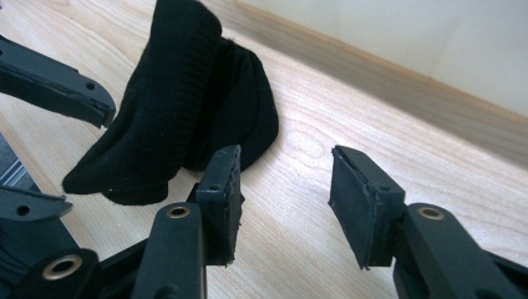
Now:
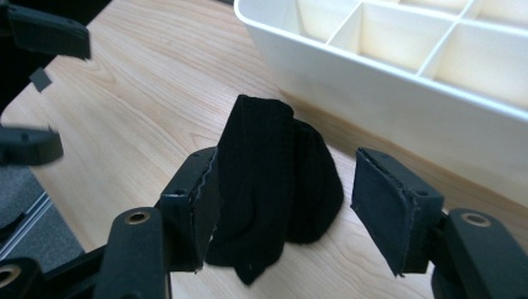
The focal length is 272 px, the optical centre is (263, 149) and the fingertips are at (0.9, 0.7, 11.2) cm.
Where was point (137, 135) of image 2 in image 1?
[87, 53]
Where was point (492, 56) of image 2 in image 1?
out of view
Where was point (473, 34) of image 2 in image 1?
out of view
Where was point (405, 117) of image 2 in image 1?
out of view
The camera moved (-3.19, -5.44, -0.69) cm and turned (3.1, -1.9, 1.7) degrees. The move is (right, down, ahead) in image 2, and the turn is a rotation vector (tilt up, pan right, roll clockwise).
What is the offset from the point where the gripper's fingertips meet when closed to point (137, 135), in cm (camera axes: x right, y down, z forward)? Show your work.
In image 1: (87, 53)
Lens distortion: small
With the camera's turn undone = (87, 53) rotated by (-3.1, 1.9, -1.7) degrees = (100, 76)
Shift in y = 76 - 135 = -59 px
Pixels from centre = 76 - 149 = -73 px
Depth = (focal length * move down - pixels from centre * move ahead) / shift = (272 * (-5.44) - (-73) * (-0.69)) / (-59) = (-1479.68 - 50.37) / (-59) = -1530.05 / (-59) = 25.9 cm
Right of the camera = (x - centre x) * depth / focal length = (137 - 263) * 25.9 / 272 = -12.0 cm
Down from the camera = (y - centre y) * depth / focal length = (135 - 149) * 25.9 / 272 = -1.3 cm
From the fingertips = (right, down, depth) - fingertips = (-12.0, -1.3, 25.9) - (0.9, 0.7, 11.2) = (-12.9, -2.0, 14.7) cm
Would closing now pinch that exact spot? no
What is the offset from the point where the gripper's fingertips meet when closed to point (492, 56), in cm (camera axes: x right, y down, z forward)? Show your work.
In image 1: out of view, so can't triangulate
Depth ≈ 15.0 cm
Right of the camera ≈ 12.8 cm
Down from the camera ≈ -5.2 cm
From the fingertips = (right, down, depth) - fingertips = (12.8, -5.2, 15.0) - (0.9, 0.7, 11.2) = (11.9, -5.9, 3.8) cm
Would closing now pinch that exact spot? no
